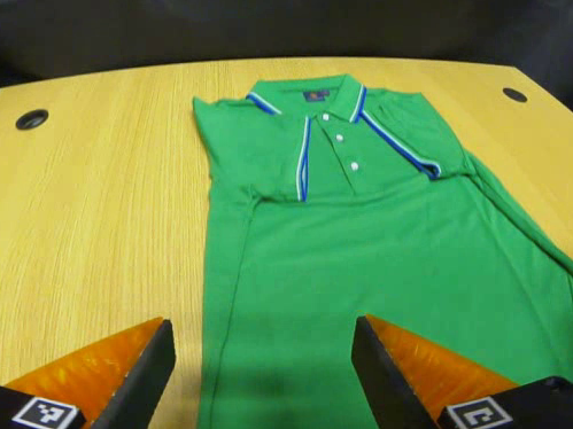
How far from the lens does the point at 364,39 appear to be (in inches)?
23.12

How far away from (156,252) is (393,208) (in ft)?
0.737

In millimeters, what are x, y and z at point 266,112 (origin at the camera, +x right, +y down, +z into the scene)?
(-25, -151, 462)

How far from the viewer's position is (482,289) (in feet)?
0.931

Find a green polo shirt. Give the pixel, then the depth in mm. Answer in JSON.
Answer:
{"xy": [366, 266], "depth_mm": 300}

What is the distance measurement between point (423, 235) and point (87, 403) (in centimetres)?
30.7

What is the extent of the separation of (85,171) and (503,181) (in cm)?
48.9

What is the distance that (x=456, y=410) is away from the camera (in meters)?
0.073

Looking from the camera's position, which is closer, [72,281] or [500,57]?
[72,281]

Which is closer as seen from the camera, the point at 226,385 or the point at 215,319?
the point at 226,385

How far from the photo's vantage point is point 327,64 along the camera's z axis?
58.3 cm

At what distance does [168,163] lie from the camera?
1.243 feet

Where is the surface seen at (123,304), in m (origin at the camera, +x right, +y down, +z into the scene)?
(-0.125, 0.082, 0.258)

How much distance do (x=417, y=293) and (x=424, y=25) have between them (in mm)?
575

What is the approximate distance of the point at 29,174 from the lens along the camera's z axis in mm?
351

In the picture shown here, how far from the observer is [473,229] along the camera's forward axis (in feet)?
1.087

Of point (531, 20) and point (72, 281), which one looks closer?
point (72, 281)

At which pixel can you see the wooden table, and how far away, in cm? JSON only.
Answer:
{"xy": [45, 243], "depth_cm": 28.8}

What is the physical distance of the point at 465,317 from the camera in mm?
266
